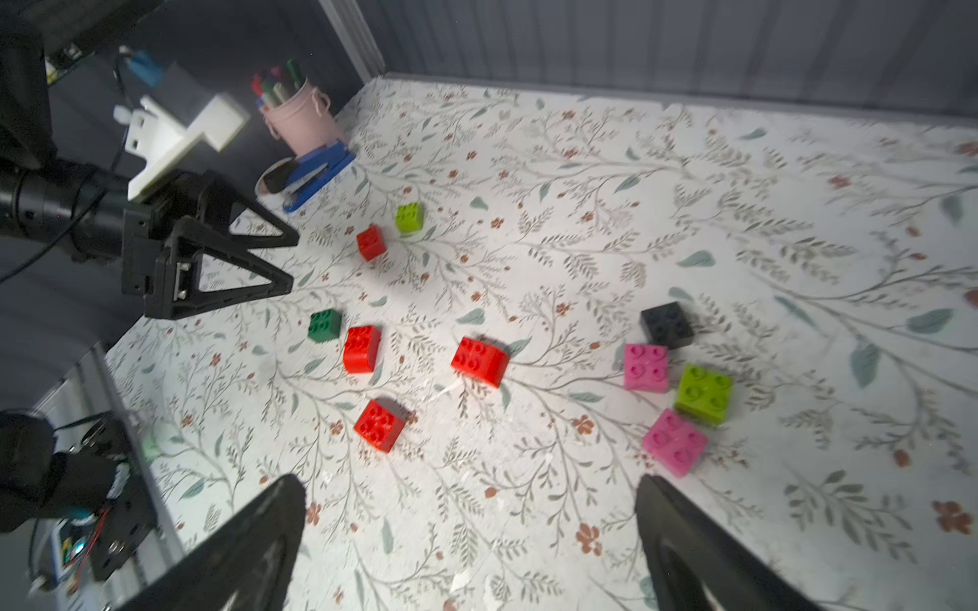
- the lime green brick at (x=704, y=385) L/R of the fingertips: Right
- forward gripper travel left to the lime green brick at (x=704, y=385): 14.3 centimeters
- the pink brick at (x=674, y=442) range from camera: 24.7 centimeters
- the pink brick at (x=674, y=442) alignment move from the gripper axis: 14.3 centimeters right, 10.8 centimeters down
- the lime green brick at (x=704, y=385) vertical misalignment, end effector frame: 8.1 centimeters down
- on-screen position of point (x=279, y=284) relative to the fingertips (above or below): Above
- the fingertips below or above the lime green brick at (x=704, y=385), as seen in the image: Below
